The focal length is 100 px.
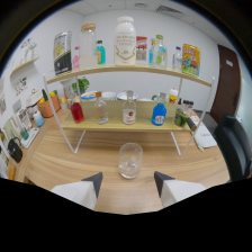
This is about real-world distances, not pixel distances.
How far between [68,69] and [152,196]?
461 millimetres

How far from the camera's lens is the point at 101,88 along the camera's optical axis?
200.2cm

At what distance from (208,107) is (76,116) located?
3236mm

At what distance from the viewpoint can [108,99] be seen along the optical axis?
637 millimetres

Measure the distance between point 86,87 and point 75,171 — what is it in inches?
51.63

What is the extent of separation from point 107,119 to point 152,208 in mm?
328

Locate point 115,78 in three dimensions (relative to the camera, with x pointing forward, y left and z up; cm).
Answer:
(185.8, 22.3, 100.7)

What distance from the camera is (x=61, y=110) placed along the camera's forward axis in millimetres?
707

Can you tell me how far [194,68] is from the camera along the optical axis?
168 mm

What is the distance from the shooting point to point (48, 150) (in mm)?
387

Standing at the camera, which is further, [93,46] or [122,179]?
[122,179]

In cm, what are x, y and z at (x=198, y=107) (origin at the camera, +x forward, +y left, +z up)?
(215.2, -202.4, 53.9)

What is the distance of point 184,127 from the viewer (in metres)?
0.288

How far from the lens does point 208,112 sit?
2.197m

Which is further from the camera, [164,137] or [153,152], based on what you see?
[164,137]

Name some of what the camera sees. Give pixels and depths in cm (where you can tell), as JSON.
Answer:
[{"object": "blue bottle", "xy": [159, 111], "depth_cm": 26.5}, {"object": "red bottle", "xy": [76, 110], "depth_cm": 27.8}, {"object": "wooden desk", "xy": [68, 163], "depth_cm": 34.7}, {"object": "clear drinking glass", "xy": [131, 160]}]

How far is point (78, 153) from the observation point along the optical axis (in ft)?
1.290

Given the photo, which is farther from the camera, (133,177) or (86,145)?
(86,145)
